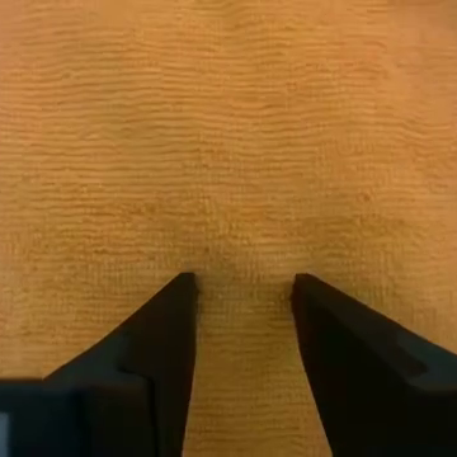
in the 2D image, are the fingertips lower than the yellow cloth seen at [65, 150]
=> Yes
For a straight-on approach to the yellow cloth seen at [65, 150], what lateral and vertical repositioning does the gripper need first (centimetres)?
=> Left: 4.7 cm, up: 3.6 cm
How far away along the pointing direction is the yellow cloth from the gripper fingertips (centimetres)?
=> 1.6 cm
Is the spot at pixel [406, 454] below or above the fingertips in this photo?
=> Below
